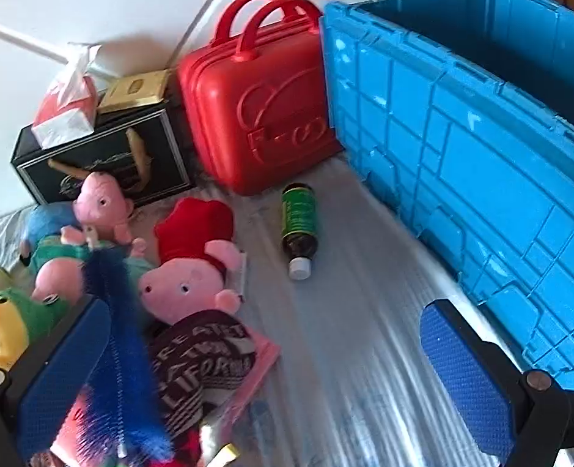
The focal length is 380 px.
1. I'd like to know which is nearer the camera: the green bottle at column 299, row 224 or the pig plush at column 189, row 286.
pig plush
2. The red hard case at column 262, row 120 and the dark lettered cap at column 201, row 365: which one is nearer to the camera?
dark lettered cap
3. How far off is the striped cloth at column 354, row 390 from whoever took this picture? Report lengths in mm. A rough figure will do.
407
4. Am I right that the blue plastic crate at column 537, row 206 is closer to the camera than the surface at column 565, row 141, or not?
no
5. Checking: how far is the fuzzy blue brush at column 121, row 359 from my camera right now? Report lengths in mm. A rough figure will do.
269
